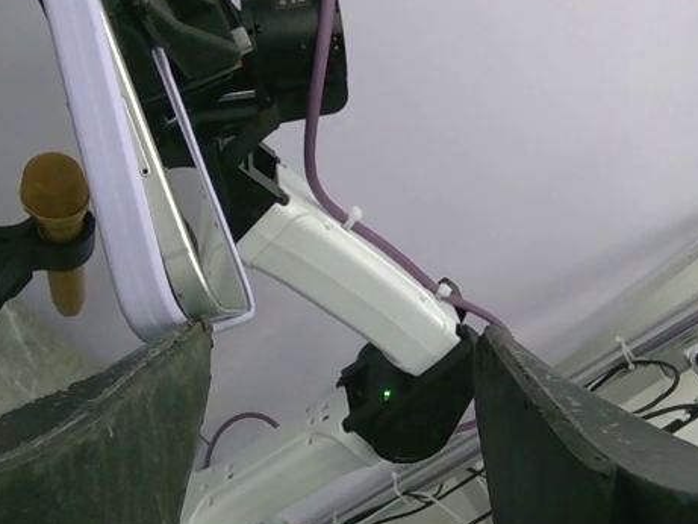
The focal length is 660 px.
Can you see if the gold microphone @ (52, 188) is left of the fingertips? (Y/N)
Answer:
Y
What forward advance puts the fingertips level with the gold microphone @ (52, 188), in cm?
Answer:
24.8
